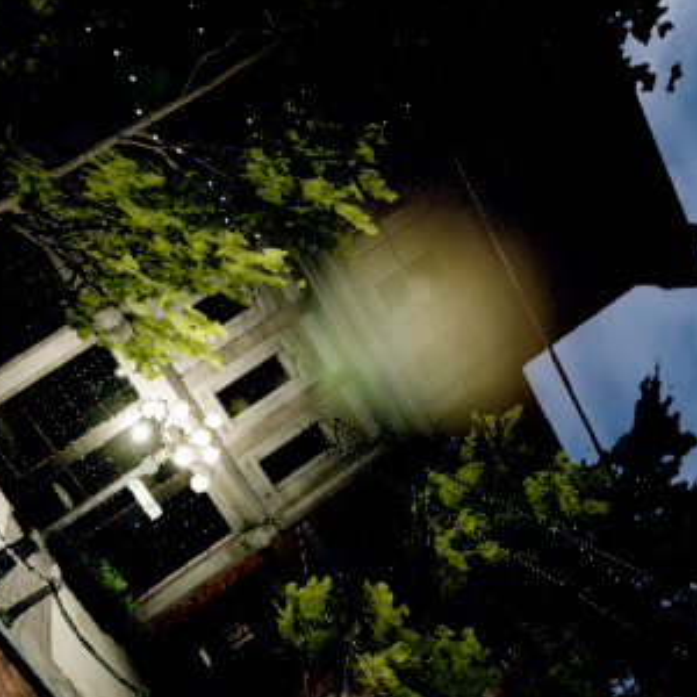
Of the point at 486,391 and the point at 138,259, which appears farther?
the point at 486,391

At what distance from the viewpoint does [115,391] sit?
13.0 m

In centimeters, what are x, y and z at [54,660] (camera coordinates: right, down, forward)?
(-398, 423, 943)

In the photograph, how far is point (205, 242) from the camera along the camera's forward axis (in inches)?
325

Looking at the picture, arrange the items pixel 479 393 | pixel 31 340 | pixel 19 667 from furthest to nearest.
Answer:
pixel 479 393
pixel 31 340
pixel 19 667

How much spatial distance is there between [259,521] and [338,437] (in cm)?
228

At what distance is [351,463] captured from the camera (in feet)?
48.2

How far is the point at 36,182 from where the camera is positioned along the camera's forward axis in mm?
7541

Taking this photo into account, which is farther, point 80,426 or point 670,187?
point 670,187

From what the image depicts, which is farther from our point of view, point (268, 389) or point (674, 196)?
point (674, 196)

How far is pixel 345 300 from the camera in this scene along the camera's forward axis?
14.2 m

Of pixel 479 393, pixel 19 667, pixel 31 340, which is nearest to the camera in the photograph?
pixel 19 667

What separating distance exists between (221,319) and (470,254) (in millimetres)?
5136

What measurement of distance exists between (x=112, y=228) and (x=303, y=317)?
603 cm

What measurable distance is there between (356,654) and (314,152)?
738cm

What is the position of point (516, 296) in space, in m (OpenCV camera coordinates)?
(3.35, -1.03, 15.72)

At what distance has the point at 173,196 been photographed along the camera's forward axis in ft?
24.4

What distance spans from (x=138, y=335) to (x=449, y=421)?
878 centimetres

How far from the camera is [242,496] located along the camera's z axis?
13.7 meters

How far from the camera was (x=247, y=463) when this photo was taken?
1407 centimetres

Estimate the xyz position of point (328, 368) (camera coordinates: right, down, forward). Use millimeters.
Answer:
(-420, 390, 14410)

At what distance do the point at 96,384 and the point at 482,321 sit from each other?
7.77 m

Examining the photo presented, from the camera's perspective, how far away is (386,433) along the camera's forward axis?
48.9 ft
